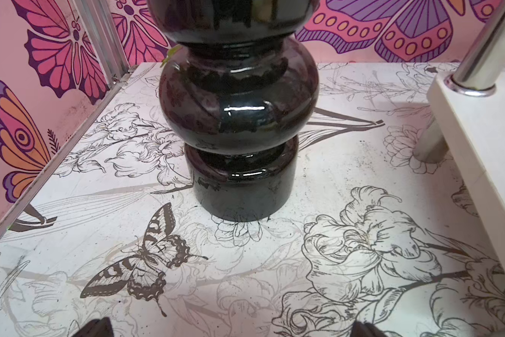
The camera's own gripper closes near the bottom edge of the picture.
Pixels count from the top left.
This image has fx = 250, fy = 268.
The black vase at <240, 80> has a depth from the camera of 13 cm.
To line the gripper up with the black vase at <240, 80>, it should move 0 cm to the right and 8 cm up.
